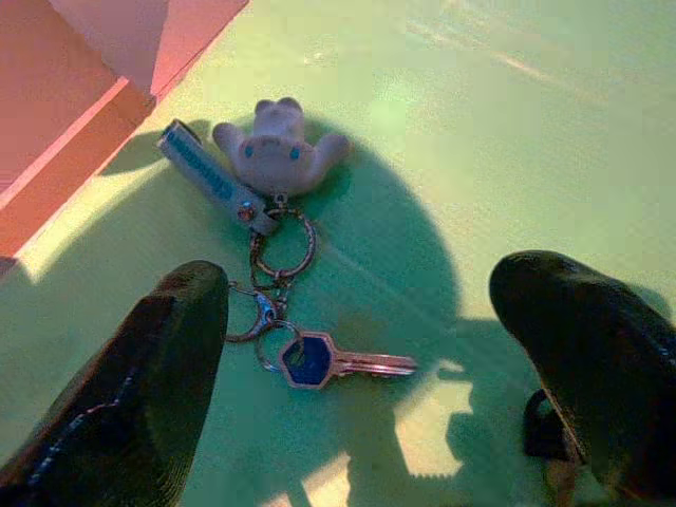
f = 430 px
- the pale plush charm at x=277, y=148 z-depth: 152mm
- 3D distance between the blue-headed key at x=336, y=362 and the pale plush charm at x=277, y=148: 77mm
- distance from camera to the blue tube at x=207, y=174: 163mm
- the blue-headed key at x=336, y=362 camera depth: 143mm
